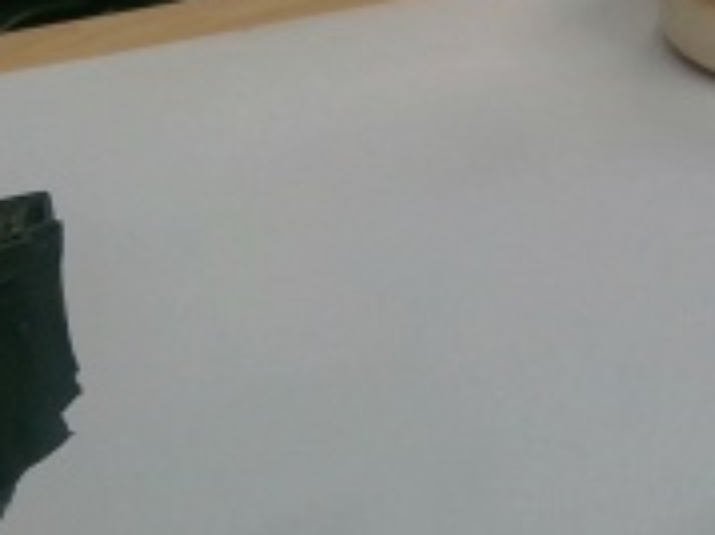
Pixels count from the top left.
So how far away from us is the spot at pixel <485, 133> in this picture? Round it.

Around 33 centimeters.

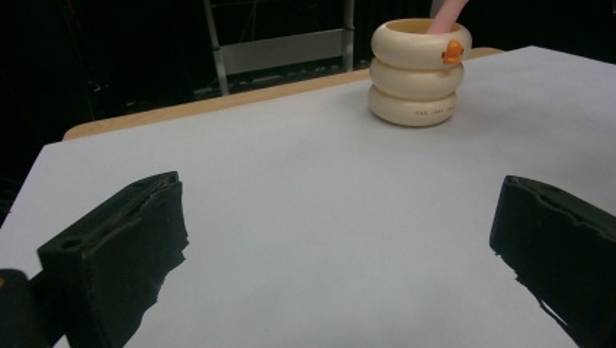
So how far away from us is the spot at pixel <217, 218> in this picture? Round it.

Around 25 centimeters.

